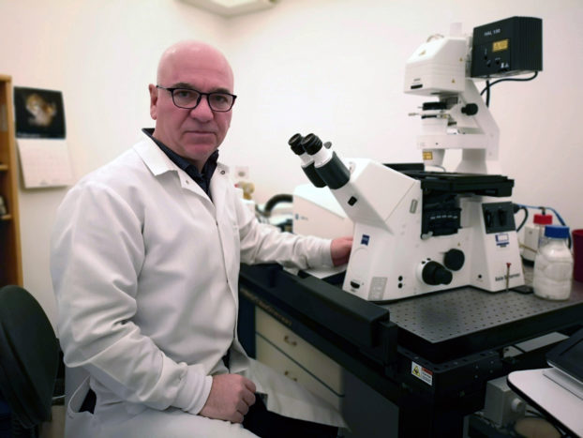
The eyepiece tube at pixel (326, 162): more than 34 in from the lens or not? Yes.
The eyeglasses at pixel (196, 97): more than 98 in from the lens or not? No.
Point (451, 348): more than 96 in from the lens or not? No.
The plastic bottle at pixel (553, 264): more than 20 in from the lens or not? Yes.
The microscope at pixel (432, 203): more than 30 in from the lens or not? Yes.
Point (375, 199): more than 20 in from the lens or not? Yes.
